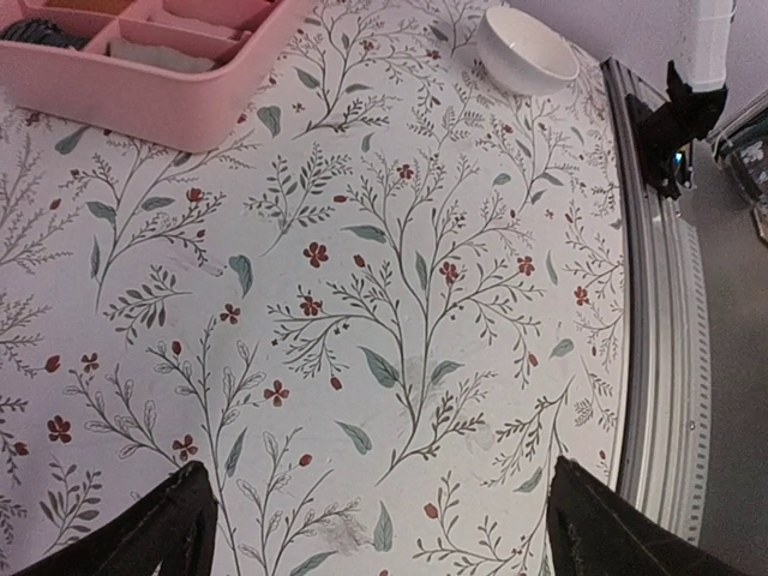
Relative to the hand, does the tray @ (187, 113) fall on the left or right?
Answer:
From what I can see, left.
Relative to the hand, does the cloth @ (161, 57) fall on the left or right?
Answer:
From what I can see, left.
How far forward is the cloth @ (161, 57), measured from the fingertips along where the gripper points? I need it in mm.
Answer:
198 millimetres in the pointing direction.
